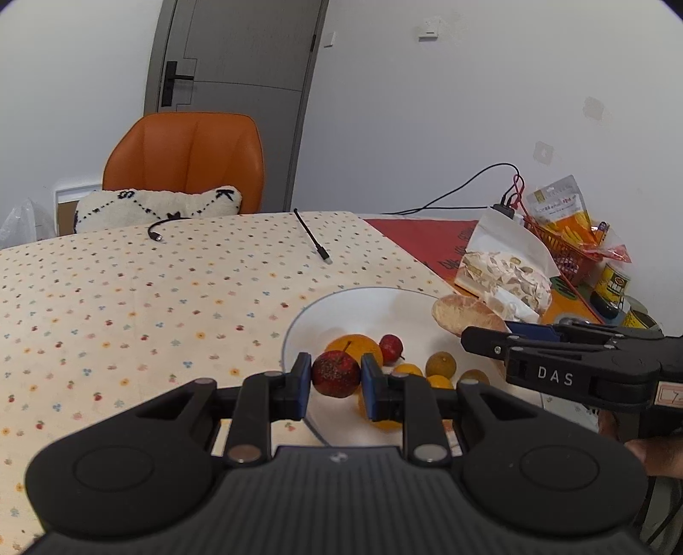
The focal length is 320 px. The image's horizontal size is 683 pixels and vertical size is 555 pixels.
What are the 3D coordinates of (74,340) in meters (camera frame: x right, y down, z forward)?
(-0.232, 0.049, 0.204)

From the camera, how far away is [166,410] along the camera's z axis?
0.077m

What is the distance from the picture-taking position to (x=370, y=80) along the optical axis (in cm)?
115.4

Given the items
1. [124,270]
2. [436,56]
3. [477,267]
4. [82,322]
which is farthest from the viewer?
[436,56]

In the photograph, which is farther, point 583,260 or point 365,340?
point 583,260

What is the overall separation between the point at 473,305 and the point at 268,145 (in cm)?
168.8

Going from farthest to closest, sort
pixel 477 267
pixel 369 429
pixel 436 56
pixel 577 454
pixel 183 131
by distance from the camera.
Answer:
pixel 436 56 → pixel 183 131 → pixel 477 267 → pixel 369 429 → pixel 577 454

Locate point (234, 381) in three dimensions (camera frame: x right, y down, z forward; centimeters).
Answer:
(-7.8, 7.2, 22.2)

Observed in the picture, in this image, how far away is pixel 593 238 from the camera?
1.811 feet

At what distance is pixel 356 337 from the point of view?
22.9 cm

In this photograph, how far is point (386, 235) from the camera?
552mm

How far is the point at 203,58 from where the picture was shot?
1158 mm

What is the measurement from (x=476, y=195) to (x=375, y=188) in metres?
0.483

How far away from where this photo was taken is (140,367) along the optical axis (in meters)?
0.207

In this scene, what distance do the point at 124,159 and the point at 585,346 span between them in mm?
977

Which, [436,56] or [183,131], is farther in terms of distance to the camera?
[436,56]

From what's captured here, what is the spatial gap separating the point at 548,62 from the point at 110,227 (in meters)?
1.222

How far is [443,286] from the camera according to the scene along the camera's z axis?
15.94 inches

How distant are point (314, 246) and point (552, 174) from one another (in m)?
0.671

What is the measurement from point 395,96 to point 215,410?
4.155 ft

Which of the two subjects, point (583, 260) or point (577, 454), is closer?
point (577, 454)

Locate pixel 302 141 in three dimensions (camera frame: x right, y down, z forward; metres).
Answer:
(-0.204, -0.823, 1.676)

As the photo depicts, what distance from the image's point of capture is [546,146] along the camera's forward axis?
2.135 feet
